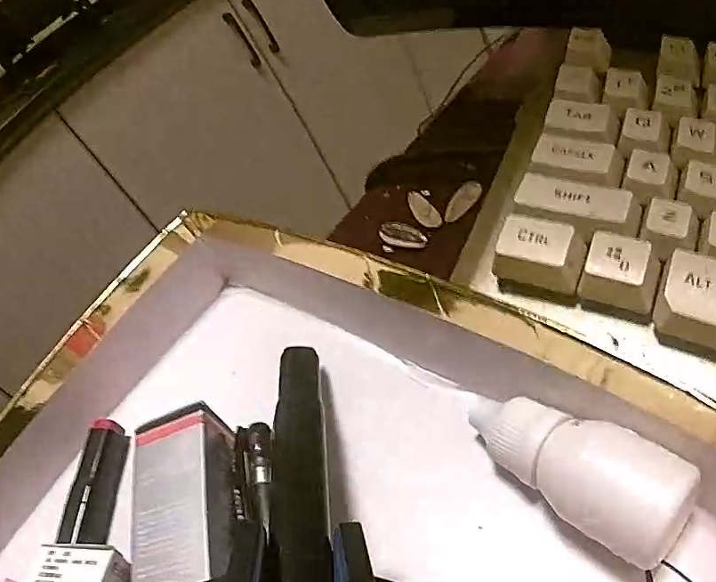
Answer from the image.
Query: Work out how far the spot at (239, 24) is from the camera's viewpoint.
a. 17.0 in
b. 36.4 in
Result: b
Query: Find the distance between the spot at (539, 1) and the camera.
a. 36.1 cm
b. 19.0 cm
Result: b
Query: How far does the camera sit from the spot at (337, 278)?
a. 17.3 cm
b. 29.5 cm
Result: a
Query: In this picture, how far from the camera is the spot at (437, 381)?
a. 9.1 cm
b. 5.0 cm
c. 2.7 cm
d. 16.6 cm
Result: d
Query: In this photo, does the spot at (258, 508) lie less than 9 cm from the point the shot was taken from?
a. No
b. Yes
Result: a
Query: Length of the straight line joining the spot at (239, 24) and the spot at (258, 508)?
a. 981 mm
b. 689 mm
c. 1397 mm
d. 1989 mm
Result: a
